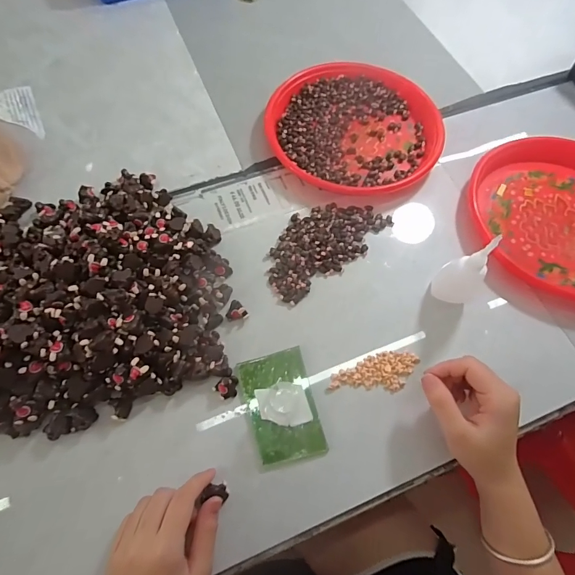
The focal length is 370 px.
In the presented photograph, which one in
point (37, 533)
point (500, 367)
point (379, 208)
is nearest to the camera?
point (37, 533)

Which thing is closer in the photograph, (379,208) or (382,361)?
(382,361)

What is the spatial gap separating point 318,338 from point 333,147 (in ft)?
0.90

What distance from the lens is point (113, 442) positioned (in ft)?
1.15

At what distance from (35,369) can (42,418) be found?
4.7 centimetres

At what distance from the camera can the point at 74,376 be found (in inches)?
13.76

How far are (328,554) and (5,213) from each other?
1.874 ft

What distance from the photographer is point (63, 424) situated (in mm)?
347

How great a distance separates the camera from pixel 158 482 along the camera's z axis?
1.105 ft

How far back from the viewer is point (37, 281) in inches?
14.43

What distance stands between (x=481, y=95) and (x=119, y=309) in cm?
60.0

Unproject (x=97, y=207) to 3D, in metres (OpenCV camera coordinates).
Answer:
(-0.224, -0.094, 0.437)

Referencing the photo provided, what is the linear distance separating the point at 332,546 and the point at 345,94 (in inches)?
24.64

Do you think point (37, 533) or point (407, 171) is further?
point (407, 171)

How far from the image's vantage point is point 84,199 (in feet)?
1.49

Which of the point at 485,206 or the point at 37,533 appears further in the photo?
the point at 485,206

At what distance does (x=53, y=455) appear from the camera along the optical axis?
345 mm

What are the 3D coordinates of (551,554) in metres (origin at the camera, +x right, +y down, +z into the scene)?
(0.225, 0.228, 0.316)

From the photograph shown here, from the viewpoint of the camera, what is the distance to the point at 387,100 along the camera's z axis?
1.793 feet

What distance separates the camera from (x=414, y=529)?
19.21 inches

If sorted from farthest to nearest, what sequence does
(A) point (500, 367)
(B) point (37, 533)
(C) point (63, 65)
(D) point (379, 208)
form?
(C) point (63, 65)
(D) point (379, 208)
(A) point (500, 367)
(B) point (37, 533)

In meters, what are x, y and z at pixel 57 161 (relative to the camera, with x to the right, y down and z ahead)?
(-0.297, -0.162, 0.478)

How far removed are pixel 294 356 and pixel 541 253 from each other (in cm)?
33.0
